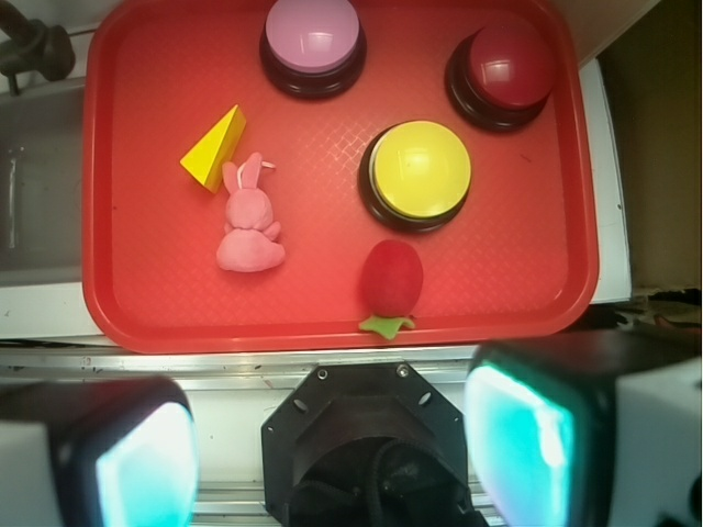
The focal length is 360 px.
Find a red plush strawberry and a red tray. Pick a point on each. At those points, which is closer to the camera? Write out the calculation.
Red plush strawberry: at (391, 281), depth ≈ 25.1 cm
Red tray: at (144, 296), depth ≈ 28.3 cm
Comparison: 25.1 < 28.3
Closer: red plush strawberry
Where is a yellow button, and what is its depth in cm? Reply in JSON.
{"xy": [417, 172], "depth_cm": 25.8}
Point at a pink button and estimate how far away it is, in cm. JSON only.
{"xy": [313, 43], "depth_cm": 25.9}
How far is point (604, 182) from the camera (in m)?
0.298
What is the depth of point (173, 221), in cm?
28.6
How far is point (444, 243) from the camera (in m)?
0.289
